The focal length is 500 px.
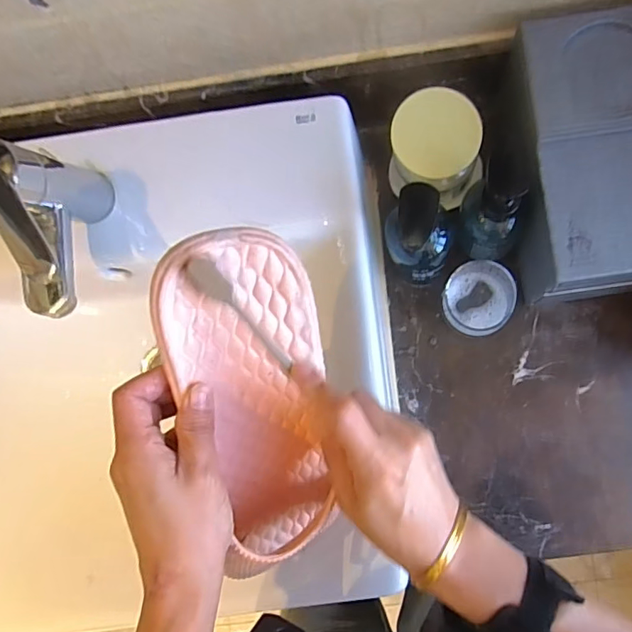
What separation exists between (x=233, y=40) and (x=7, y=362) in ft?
1.221

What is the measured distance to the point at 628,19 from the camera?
1.354ft

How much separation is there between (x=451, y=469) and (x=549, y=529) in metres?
0.124

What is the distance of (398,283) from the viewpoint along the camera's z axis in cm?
55.6

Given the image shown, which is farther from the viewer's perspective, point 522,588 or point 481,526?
point 481,526

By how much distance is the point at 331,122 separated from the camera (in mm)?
459

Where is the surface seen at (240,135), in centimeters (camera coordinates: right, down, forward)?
(-5.7, -15.2, 47.5)

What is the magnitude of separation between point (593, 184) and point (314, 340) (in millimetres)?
280

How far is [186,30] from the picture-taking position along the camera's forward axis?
46.4cm

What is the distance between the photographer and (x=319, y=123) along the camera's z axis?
18.14 inches

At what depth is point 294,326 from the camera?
305 millimetres

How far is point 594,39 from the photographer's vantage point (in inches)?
16.39

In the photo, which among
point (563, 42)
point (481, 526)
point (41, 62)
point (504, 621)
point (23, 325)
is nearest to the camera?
point (504, 621)

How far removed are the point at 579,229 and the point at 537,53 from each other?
0.153 m

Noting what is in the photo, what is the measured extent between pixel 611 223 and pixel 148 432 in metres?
0.380

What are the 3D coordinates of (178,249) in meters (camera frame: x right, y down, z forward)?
(-0.063, -0.030, 0.268)

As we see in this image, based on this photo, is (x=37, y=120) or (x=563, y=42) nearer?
(x=563, y=42)

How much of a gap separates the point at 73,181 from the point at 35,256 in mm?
138

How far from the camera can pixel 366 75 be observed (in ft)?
1.648

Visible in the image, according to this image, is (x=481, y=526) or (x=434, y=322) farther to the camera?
(x=434, y=322)

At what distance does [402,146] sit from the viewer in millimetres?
482

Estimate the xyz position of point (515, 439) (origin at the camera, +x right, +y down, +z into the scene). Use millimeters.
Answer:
(221, 137, 505)

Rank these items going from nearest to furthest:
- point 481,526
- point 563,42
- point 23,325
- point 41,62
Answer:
1. point 481,526
2. point 563,42
3. point 41,62
4. point 23,325
